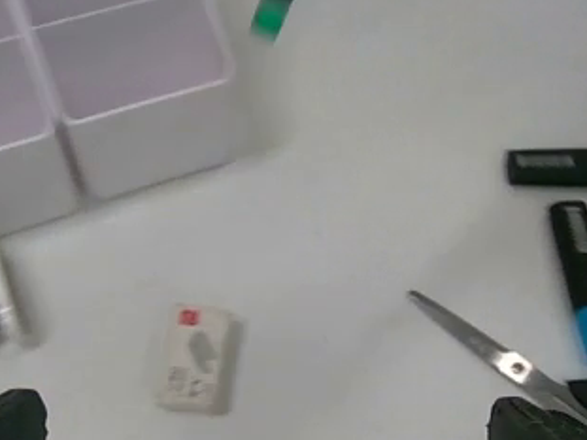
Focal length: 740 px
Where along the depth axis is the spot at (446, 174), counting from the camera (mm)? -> 457 mm
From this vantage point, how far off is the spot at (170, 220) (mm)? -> 431 mm
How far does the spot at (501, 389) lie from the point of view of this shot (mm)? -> 380 mm
